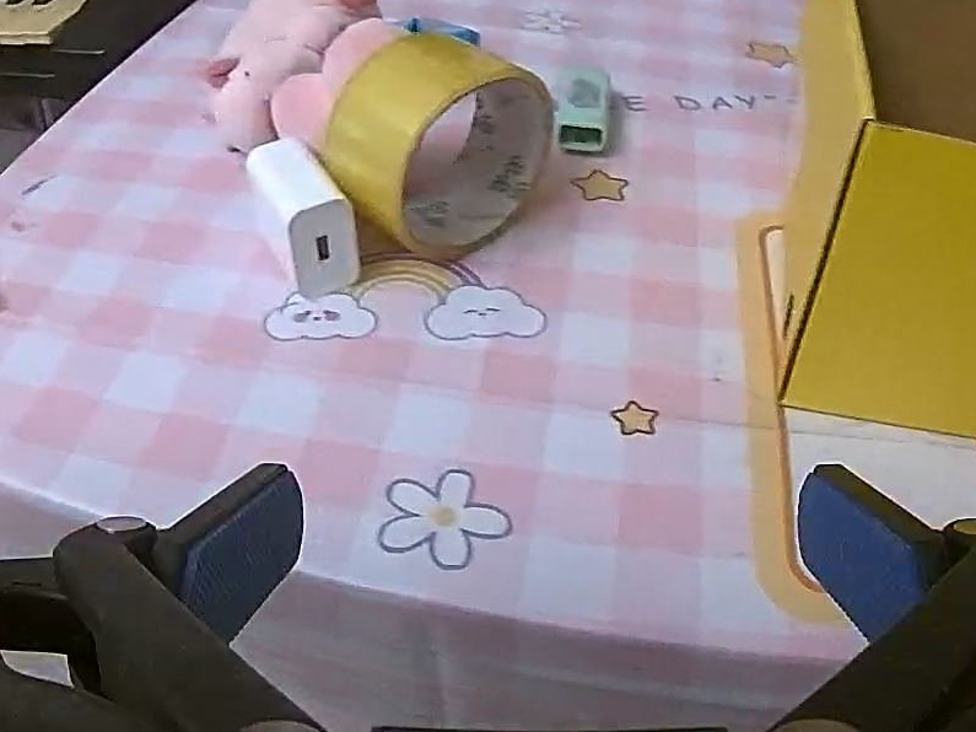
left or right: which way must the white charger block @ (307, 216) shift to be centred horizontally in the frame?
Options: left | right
right
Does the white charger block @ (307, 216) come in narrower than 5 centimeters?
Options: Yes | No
Yes
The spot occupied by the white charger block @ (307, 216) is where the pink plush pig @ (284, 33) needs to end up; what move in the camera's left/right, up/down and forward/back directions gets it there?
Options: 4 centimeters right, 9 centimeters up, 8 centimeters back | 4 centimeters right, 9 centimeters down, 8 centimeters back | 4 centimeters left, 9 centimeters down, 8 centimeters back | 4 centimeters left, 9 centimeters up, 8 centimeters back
4 centimeters right, 9 centimeters down, 8 centimeters back
